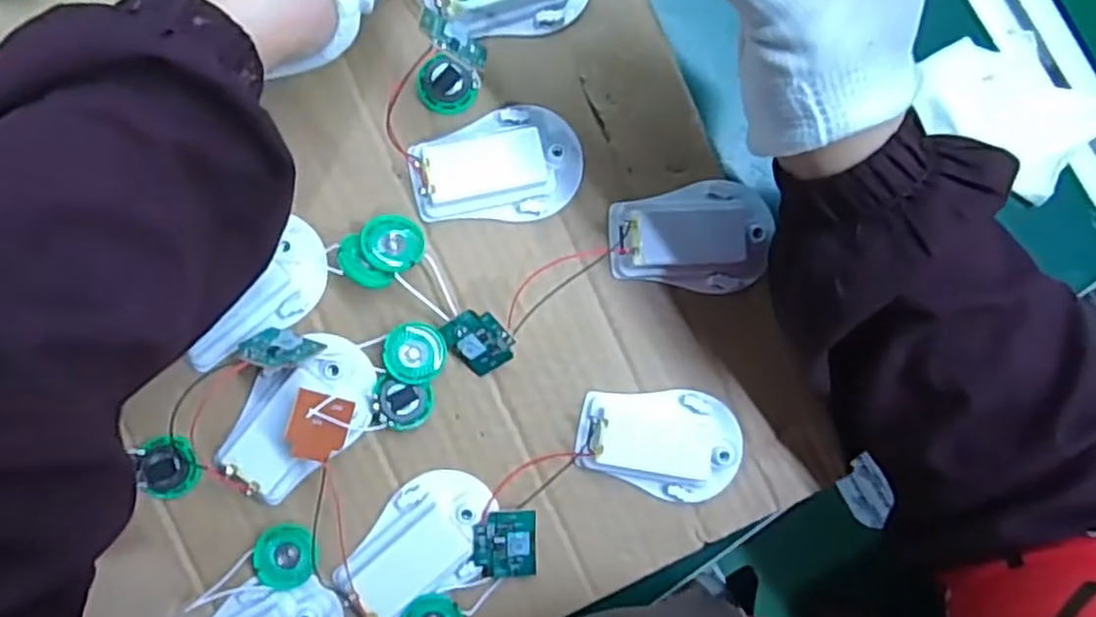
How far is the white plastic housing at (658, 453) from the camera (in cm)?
35.1
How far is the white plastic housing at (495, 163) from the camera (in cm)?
34.1
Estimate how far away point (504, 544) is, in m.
0.341
